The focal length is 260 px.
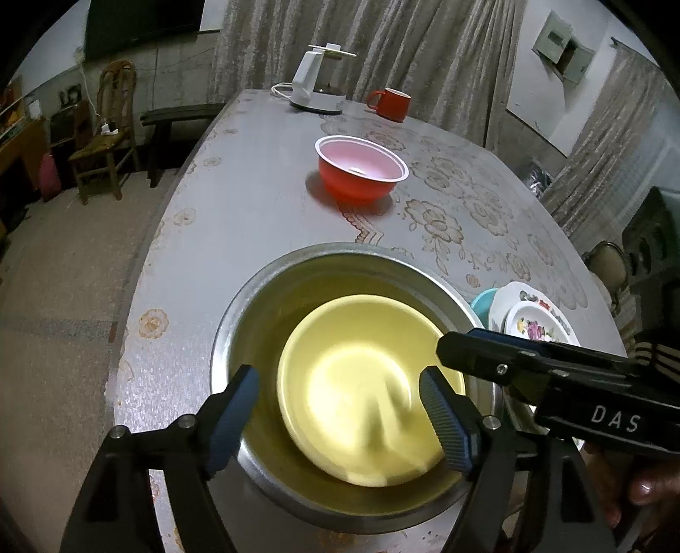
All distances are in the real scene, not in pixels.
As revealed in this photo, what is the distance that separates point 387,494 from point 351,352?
0.10 meters

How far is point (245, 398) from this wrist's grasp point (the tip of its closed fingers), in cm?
5.3

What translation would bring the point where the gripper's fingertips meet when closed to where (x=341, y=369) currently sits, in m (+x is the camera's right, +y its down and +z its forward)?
(0.003, 0.016, 0.044)

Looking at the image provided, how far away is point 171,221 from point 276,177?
14.0 centimetres

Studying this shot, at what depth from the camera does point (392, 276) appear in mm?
183

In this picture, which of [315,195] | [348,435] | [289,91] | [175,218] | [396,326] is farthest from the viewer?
[289,91]

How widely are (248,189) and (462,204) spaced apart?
1.127 feet

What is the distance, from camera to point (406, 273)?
0.594 feet

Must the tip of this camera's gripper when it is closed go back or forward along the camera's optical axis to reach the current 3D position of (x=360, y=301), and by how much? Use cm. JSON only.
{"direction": "forward", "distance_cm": 3.3}

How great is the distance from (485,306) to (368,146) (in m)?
0.25

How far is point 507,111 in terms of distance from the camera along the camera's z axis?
1.51 metres

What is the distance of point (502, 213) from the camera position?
17.29 inches

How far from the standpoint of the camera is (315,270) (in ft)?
0.54

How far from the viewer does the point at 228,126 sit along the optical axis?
363 millimetres

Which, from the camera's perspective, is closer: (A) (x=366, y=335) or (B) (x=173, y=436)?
(B) (x=173, y=436)

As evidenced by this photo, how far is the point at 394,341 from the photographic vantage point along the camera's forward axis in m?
0.18

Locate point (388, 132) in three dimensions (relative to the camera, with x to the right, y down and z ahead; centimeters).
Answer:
(12.0, -38.5, 51.5)

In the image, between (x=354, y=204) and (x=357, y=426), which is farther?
(x=354, y=204)

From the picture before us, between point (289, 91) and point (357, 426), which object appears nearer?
point (357, 426)

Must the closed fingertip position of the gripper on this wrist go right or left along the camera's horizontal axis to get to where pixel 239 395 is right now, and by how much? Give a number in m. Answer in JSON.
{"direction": "left", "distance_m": 0.036}

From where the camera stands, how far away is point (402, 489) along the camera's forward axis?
105mm

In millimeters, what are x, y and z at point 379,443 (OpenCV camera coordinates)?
(27, 96, 150)

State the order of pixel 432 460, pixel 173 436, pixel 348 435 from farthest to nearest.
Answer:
pixel 348 435 → pixel 432 460 → pixel 173 436

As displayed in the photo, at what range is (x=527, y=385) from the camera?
0.08m

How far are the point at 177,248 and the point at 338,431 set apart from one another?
20.1 cm

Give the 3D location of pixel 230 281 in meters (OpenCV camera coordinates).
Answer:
(-0.086, -0.012, 0.197)

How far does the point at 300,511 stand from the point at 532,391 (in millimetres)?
106
